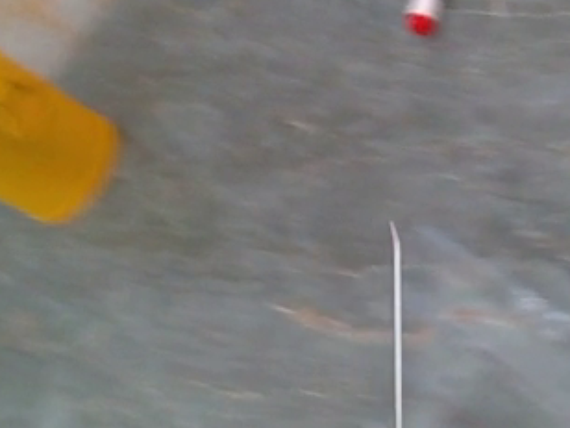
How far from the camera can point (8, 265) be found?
0.578m

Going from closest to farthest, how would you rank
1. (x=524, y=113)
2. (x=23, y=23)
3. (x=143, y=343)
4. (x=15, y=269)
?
(x=524, y=113), (x=143, y=343), (x=15, y=269), (x=23, y=23)

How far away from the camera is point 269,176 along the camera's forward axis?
0.458m

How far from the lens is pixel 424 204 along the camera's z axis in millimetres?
380

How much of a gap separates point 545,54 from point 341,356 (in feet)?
0.637

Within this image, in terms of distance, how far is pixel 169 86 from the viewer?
22.06 inches

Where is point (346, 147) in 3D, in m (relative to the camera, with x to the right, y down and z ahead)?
(0.037, -0.039, 0.430)

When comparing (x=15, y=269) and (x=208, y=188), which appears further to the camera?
(x=15, y=269)

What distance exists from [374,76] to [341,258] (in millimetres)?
119

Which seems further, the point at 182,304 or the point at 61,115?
the point at 61,115

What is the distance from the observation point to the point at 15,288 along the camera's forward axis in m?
0.561

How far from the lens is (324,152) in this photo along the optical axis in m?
0.439

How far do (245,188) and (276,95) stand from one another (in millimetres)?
68

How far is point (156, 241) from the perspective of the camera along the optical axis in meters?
0.494

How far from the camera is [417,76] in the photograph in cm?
42.2

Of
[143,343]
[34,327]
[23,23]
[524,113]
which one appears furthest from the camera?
[23,23]

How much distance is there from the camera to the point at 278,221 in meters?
0.437

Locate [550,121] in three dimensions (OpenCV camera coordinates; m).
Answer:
(0.136, -0.048, 0.356)

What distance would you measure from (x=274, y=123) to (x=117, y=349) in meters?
0.173

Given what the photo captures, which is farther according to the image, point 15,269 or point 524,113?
point 15,269

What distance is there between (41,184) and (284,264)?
20.7 cm

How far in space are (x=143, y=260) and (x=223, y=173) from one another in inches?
3.04

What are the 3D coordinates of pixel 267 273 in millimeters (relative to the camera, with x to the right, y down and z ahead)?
(-9, 34, 425)
